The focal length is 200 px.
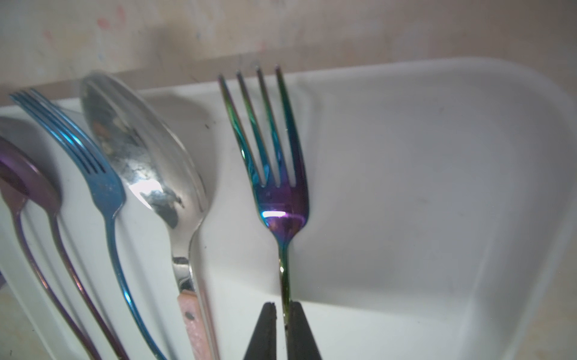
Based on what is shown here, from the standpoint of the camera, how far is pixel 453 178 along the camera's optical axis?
2.66 inches

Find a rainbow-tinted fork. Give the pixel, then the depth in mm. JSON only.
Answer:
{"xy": [281, 199], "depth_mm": 79}

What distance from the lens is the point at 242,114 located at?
75 mm

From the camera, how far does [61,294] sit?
15.6cm

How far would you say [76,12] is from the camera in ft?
0.277

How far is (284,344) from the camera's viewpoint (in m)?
0.111

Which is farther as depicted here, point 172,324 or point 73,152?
point 172,324

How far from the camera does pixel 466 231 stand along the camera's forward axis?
7.2 cm

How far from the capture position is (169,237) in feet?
0.353

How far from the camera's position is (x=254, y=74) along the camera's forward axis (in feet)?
0.238

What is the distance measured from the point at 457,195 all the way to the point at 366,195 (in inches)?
1.15

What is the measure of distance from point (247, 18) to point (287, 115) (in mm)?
34

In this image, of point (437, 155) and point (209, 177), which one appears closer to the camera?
point (437, 155)

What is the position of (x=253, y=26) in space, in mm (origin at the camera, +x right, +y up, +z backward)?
(-11, 51, -70)

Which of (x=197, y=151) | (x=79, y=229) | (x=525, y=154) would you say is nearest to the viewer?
(x=525, y=154)

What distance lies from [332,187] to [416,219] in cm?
3.3

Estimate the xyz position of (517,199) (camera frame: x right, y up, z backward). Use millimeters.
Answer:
(75, -4, -65)

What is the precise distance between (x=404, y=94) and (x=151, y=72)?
0.317 feet

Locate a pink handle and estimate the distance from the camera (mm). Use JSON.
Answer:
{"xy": [193, 324], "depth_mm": 117}
